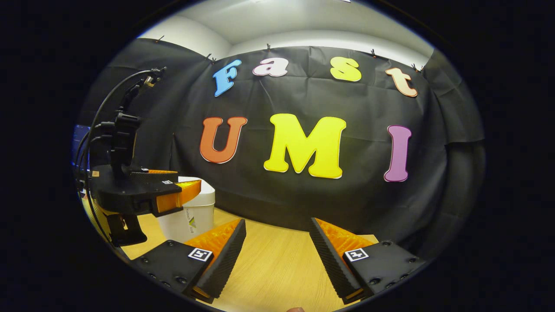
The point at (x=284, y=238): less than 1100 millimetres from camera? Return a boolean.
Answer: True
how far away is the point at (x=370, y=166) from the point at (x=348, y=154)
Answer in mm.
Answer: 129 millimetres.
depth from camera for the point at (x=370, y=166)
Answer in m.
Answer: 0.536 metres.
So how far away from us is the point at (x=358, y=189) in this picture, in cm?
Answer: 54.8 centimetres.
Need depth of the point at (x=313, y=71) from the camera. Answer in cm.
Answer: 66.6 centimetres.
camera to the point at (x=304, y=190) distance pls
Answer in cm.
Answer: 62.2 centimetres.
